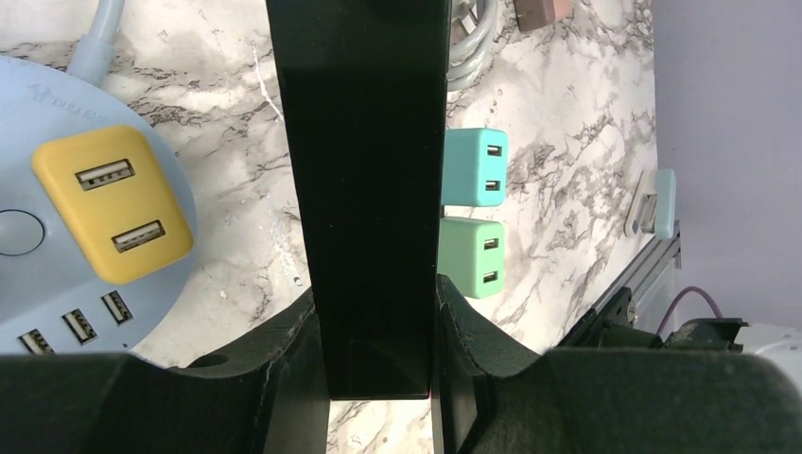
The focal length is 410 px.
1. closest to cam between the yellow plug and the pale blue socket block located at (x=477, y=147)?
The yellow plug
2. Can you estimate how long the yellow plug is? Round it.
About 4 cm
